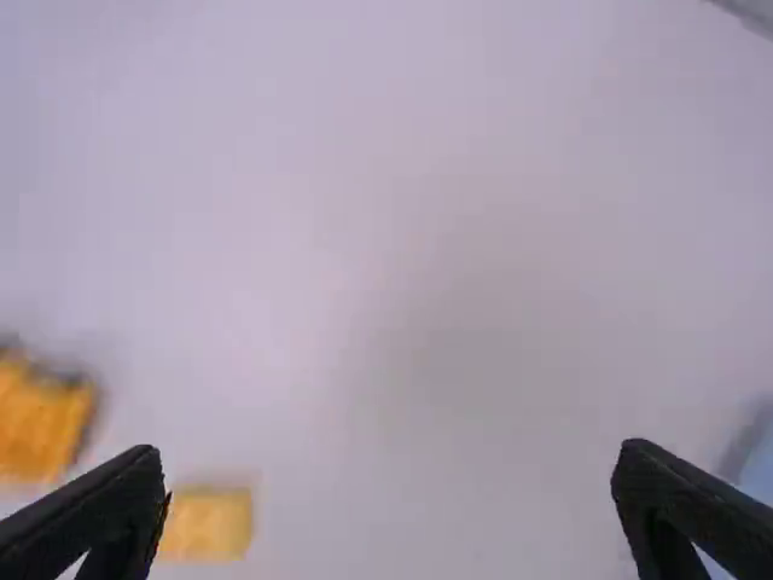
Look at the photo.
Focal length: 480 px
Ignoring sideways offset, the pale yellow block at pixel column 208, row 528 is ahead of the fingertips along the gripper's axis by 11.6 centimeters.
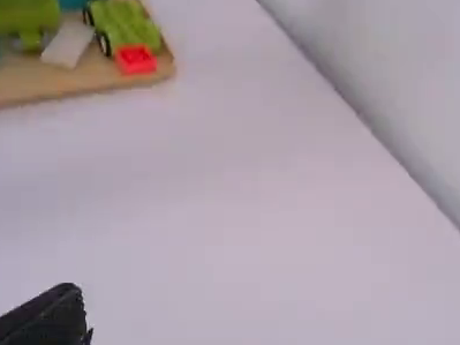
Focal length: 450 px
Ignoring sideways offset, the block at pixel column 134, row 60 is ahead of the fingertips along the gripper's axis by 38.6 centimeters.
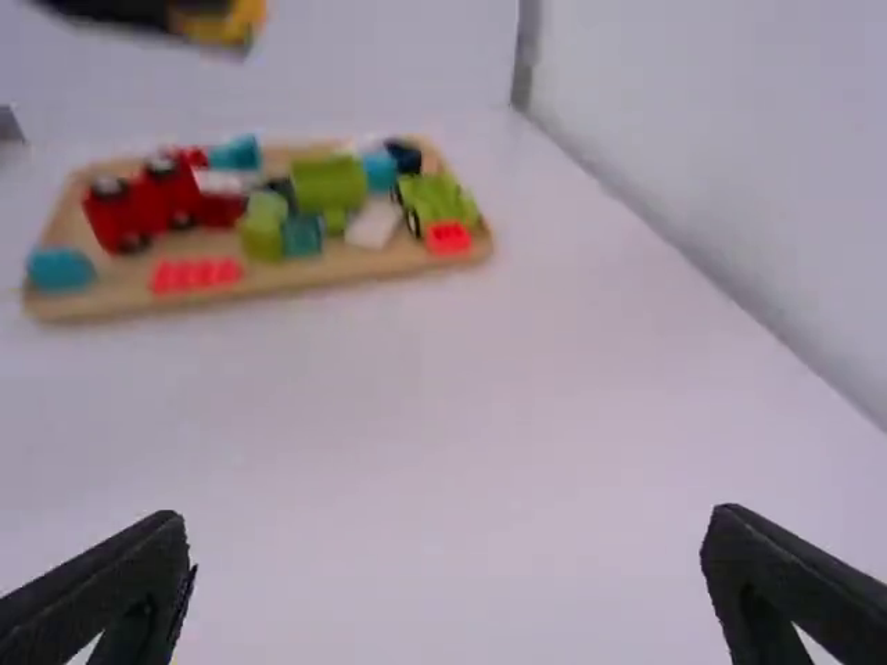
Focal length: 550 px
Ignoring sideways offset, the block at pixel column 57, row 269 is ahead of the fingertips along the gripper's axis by 31.7 centimeters.
